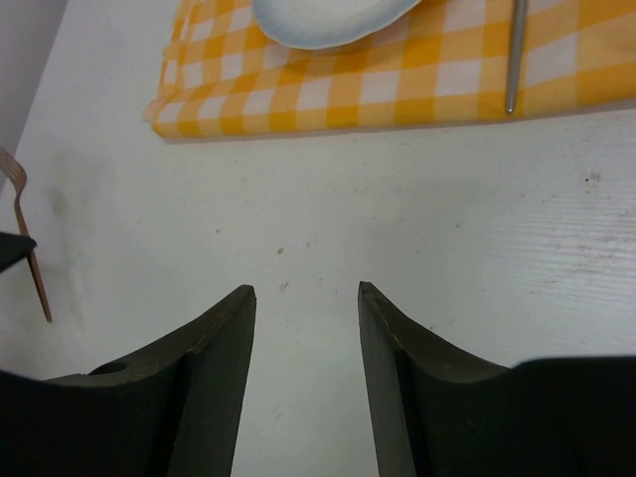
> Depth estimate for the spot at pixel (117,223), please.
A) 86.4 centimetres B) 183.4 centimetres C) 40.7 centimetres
C
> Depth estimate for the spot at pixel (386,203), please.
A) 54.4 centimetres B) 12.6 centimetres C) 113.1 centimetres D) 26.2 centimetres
D
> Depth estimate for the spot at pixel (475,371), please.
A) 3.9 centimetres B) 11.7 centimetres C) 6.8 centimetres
C
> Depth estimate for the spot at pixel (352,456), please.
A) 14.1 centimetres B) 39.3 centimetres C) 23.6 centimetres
C
